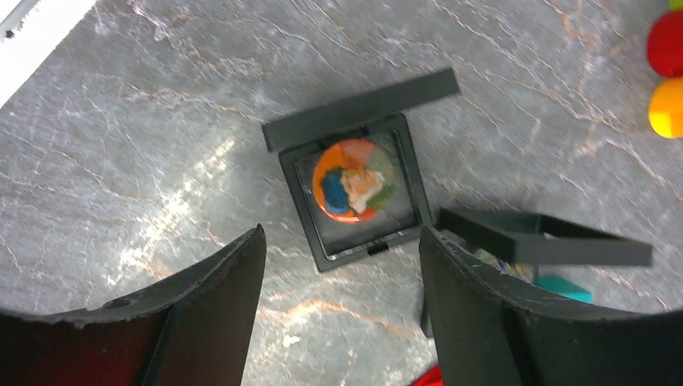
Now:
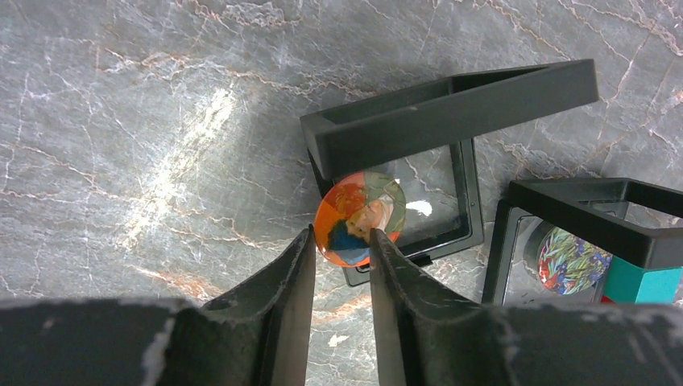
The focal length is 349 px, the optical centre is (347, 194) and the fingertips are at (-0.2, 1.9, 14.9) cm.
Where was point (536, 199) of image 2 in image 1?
[460, 222]
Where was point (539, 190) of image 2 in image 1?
[463, 215]
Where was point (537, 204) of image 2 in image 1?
[461, 227]
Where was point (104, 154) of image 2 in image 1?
[113, 161]
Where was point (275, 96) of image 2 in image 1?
[251, 126]
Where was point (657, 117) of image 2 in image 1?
[565, 165]
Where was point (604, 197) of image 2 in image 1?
[522, 228]
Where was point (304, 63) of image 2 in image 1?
[275, 104]
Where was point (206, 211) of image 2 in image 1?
[188, 214]
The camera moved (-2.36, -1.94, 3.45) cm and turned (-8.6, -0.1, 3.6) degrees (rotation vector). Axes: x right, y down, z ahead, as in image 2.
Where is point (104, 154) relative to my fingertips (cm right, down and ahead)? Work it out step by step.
In image 1: (113, 161)
Lens distortion: small
With the camera's turn undone = (113, 161) rotated by (8.6, 0.1, -3.6) degrees = (105, 122)
Disparity in y = 122 - 154 = -32 px
Pixels from centre = 122 - 194 = -72 px
Depth = (focal length × move down - pixels from centre × move ahead) / disparity = (349 × (-1.94) - (-72) × 3.45) / (-32) = (-677.06 - (-248.4)) / (-32) = -428.66 / (-32) = 13.4 cm
Right of the camera = (x - centre x) × depth / focal length = (104 - 347) × 13.4 / 349 = -9.3 cm
Down from the camera = (y - centre y) × depth / focal length = (154 - 194) × 13.4 / 349 = -1.5 cm
From the fingertips = (right, down, depth) - fingertips = (-9.3, -1.5, 13.4) - (-0.2, 1.9, 14.9) = (-9.1, -3.4, -1.5) cm
If I closed now, would that point be between the fingertips? no
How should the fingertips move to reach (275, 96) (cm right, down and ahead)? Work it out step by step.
In image 1: (251, 126)
Lens distortion: small
With the camera's turn undone = (251, 126) rotated by (8.6, 0.1, -3.6) degrees = (242, 76)
Disparity in x = 242 - 275 = -33 px
Pixels from centre = 242 - 347 = -105 px
Depth = (focal length × move right - pixels from centre × move ahead) / disparity = (349 × (-2.36) - (-105) × 3.45) / (-33) = (-823.64 - (-362.25)) / (-33) = -461.39 / (-33) = 14.0 cm
Right of the camera = (x - centre x) × depth / focal length = (275 - 347) × 14.0 / 349 = -2.9 cm
Down from the camera = (y - centre y) × depth / focal length = (96 - 194) × 14.0 / 349 = -3.9 cm
From the fingertips = (right, down, depth) - fingertips = (-2.9, -3.9, 14.0) - (-0.2, 1.9, 14.9) = (-2.7, -5.8, -0.9) cm
If I closed now, would that point be between the fingertips? no
